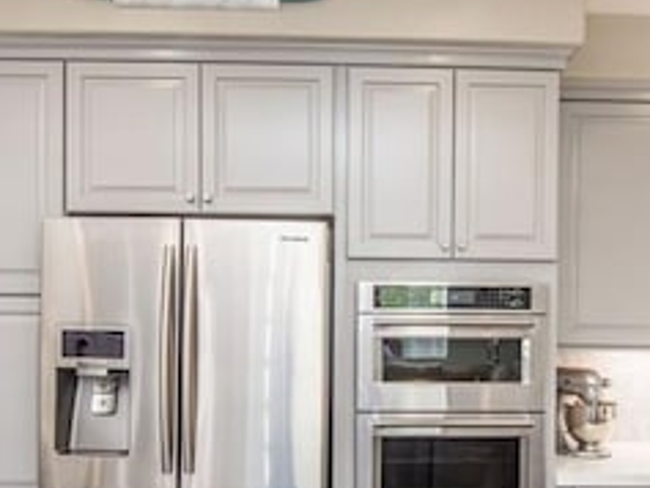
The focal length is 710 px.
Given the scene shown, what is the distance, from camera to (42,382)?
2390 mm

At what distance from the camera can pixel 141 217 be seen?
8.11 feet

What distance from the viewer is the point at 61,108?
2682mm

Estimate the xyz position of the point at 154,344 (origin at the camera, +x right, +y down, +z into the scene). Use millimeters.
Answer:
(-539, 340, 2363)

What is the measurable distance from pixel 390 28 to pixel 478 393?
1318 mm

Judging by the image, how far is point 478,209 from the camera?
8.37 feet

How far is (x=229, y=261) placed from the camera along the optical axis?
2.39 metres

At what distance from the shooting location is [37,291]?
103 inches

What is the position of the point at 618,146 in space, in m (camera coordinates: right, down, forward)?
(1.22, -0.39, 2.89)

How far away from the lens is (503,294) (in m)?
2.50

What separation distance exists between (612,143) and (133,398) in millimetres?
2096

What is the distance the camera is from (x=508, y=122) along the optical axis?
8.48 feet

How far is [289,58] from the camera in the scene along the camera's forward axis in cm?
264

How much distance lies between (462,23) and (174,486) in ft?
6.11

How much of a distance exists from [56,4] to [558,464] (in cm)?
244

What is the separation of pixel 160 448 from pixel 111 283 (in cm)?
56

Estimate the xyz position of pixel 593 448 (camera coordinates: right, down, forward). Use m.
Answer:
(1.10, 0.84, 2.75)

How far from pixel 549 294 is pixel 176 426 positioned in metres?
1.36
